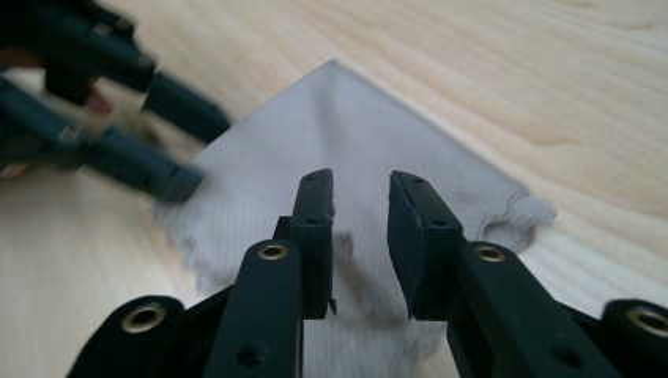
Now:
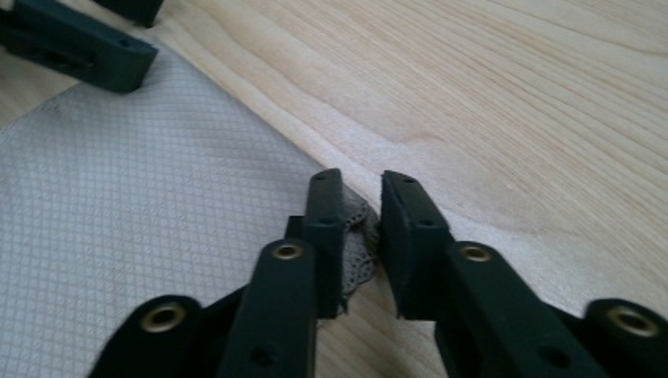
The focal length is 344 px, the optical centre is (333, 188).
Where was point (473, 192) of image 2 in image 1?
[615, 186]
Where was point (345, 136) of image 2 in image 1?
[496, 139]
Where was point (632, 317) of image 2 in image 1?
on the gripper
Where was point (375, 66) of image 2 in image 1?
[515, 87]
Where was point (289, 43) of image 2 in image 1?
[439, 68]
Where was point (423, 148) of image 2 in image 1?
[565, 150]
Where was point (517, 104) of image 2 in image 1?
[649, 118]
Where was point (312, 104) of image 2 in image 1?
[465, 114]
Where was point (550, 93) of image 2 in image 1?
out of view
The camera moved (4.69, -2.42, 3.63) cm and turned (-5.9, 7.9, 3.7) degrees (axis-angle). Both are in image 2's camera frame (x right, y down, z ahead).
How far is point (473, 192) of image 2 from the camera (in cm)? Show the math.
Same point in image 1: (615, 186)
Lens distortion: small
With the camera's turn undone = (615, 186) rotated by (5.9, -7.9, -3.7) degrees = (543, 137)
Shift in x = 543 - 473 = 70 px
Pixels from centre = 543 - 333 = 210 px
Depth = (focal length * move right - pixels from centre * move ahead) / shift = (344 * 4.69 - 210 * 3.63) / 70 = (1613.36 - 762.3) / 70 = 851.06 / 70 = 12.2 cm
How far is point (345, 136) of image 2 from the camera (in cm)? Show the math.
Same point in image 1: (496, 139)
Lens distortion: small
With the camera's turn undone = (496, 139) rotated by (5.9, -7.9, -3.7) degrees = (439, 97)
Shift in x = 439 - 345 = 94 px
Pixels from centre = 439 - 333 = 106 px
Depth = (focal length * move right - pixels from centre * move ahead) / shift = (344 * 4.69 - 106 * 3.63) / 94 = (1613.36 - 384.78) / 94 = 1228.58 / 94 = 13.1 cm
